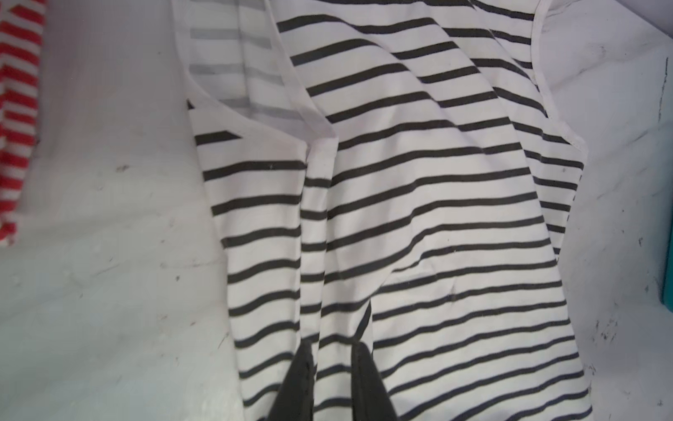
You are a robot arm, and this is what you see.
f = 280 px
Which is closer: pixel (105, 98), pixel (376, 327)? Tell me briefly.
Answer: Closer: pixel (105, 98)
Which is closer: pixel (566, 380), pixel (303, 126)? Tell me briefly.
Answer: Closer: pixel (303, 126)
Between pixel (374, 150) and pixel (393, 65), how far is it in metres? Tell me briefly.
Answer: Approximately 0.057 meters.
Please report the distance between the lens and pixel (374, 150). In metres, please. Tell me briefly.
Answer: Depth: 0.191 meters.
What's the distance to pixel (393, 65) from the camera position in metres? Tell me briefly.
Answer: Depth: 0.189 meters.
